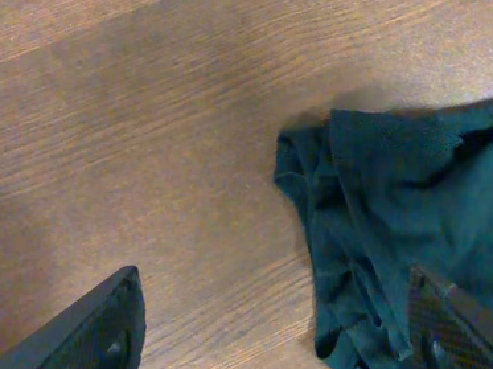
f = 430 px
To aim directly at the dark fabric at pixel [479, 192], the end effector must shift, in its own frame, down.
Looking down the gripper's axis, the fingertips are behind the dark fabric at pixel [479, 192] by 210 millimetres.
